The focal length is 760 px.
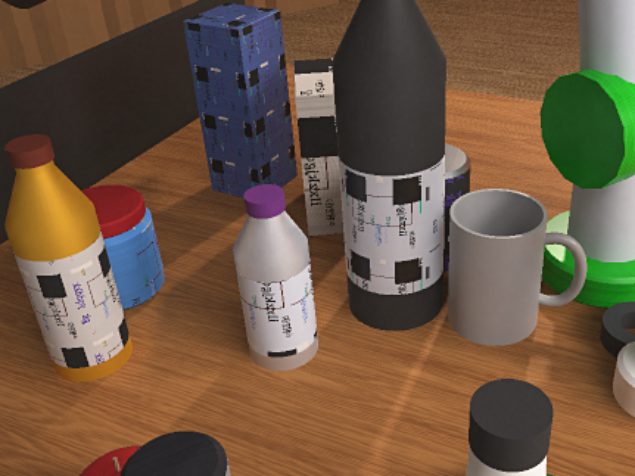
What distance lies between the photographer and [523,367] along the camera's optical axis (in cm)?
61.3

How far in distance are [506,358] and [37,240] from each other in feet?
1.234

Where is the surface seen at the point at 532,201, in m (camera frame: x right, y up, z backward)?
(0.182, 0.031, -0.626)

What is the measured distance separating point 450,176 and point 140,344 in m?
0.310

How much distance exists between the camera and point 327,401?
1.975 ft

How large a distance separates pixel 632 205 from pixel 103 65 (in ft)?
2.257

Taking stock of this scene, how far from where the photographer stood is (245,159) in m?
0.855

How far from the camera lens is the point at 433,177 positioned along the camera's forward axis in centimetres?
59.8

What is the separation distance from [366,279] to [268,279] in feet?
0.326

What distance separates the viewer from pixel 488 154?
94.0 cm

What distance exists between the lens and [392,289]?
0.642 meters

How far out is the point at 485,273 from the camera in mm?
601

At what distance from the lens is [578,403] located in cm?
57.4

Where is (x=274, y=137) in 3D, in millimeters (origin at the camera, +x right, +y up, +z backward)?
(-47, 113, -866)
